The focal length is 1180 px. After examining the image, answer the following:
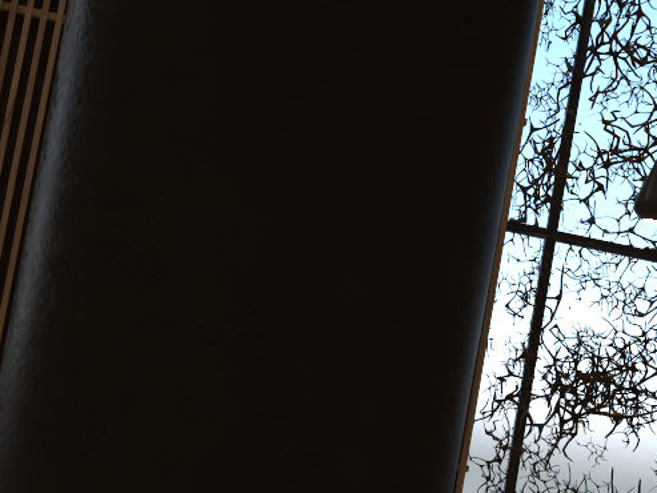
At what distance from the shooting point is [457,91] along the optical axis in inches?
26.5

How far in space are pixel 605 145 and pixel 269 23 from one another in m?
6.77

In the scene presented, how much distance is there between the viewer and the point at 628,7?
6.86 metres

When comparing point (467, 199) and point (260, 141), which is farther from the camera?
point (467, 199)

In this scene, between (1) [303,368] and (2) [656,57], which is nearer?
(1) [303,368]

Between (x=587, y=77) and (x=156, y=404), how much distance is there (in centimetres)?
688

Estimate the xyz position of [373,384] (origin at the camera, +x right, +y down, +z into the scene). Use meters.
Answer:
(0.02, 0.07, 0.63)

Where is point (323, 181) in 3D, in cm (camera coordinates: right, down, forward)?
(0, -3, 63)

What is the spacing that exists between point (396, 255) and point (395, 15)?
128mm

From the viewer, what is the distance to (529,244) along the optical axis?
7011 millimetres

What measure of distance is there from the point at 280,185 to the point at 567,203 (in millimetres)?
6624

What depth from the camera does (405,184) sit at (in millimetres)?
648

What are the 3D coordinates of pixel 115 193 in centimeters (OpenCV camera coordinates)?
(-12, -3, 64)

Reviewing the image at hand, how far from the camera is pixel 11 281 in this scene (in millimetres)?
5959

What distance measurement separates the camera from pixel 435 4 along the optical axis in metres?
0.66

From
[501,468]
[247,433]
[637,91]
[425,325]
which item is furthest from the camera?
[637,91]

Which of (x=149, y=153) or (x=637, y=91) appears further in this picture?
(x=637, y=91)

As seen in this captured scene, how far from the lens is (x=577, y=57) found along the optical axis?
7135 millimetres

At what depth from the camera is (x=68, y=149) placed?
68 centimetres

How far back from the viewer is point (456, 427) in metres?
0.70

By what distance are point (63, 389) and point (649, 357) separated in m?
6.78

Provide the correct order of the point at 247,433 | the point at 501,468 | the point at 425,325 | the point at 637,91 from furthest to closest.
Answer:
the point at 637,91, the point at 501,468, the point at 425,325, the point at 247,433

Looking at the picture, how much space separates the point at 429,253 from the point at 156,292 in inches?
6.0
